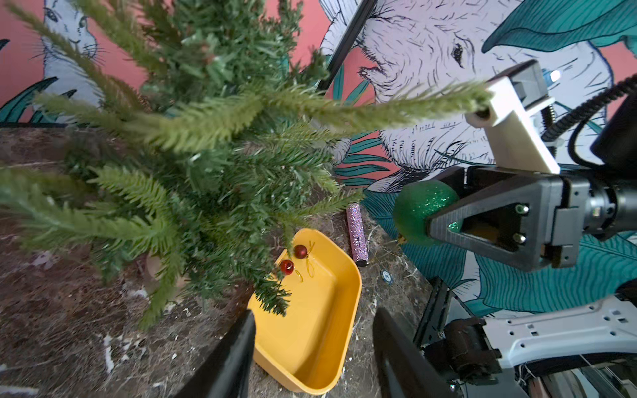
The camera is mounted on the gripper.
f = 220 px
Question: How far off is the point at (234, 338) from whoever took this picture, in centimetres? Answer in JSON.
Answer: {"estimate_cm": 7.6}

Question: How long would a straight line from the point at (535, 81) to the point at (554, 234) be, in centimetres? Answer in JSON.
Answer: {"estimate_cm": 10.0}

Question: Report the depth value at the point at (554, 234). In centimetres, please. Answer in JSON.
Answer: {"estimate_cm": 14.5}

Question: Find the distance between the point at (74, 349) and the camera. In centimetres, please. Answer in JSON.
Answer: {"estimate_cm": 24.9}

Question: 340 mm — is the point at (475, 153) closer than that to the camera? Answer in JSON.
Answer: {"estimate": false}

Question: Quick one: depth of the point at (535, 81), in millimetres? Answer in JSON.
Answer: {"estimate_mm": 157}

